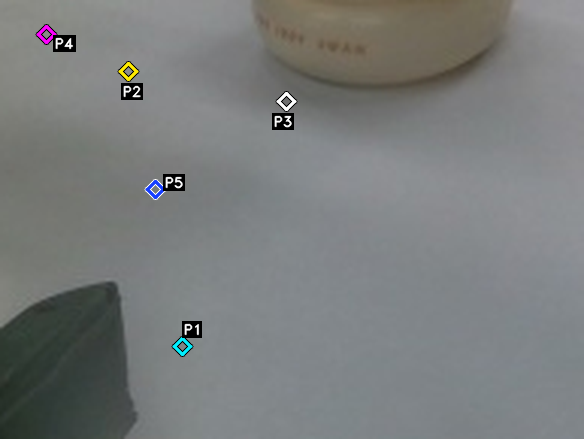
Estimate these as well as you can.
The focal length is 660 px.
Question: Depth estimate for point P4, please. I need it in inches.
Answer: 12.8 in

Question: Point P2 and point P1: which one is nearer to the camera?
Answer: point P1

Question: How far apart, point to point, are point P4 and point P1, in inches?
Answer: 8.4 in

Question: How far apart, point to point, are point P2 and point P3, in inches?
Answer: 3.0 in

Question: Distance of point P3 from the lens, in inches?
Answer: 9.9 in

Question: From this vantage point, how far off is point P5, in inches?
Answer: 8.7 in

